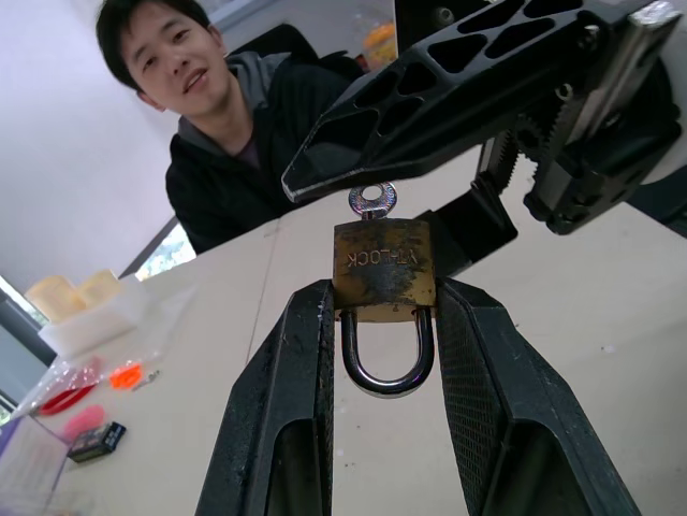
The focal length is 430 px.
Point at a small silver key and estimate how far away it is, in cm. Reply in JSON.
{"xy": [376, 203], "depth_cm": 10.7}
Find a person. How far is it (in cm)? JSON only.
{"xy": [232, 160], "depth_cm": 84.2}
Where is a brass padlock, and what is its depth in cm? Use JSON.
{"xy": [382, 274], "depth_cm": 9.7}
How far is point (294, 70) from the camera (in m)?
0.83
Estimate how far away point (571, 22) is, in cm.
8.3
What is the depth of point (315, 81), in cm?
82.2
